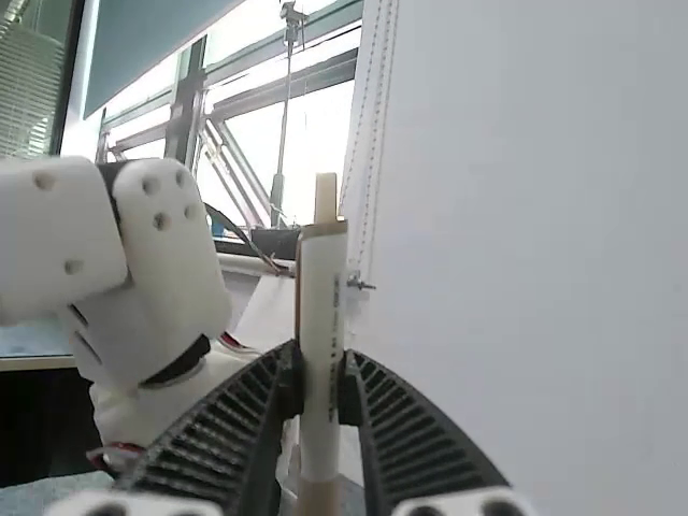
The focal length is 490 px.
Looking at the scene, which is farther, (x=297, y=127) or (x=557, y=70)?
(x=297, y=127)

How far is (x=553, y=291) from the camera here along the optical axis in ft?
1.405

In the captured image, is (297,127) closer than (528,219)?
No

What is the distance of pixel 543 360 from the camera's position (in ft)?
1.397

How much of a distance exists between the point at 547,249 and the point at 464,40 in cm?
26.2

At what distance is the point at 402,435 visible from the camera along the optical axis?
9.3 centimetres

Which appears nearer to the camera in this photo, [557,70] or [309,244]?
[309,244]

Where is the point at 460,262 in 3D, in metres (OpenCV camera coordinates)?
(0.126, 0.008, 0.502)

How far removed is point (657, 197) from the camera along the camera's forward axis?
0.381 m

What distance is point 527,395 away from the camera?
433mm

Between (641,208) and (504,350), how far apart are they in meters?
0.166

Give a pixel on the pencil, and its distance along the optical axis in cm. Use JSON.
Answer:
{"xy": [320, 312], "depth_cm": 12.1}

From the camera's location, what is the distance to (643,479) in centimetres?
36.0

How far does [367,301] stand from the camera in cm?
59.2

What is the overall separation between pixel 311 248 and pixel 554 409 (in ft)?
1.232

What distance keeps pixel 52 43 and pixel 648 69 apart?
267.9cm

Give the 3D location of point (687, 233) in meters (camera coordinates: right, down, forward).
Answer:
(0.259, -0.016, 0.362)

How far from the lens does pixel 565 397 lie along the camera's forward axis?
409 millimetres
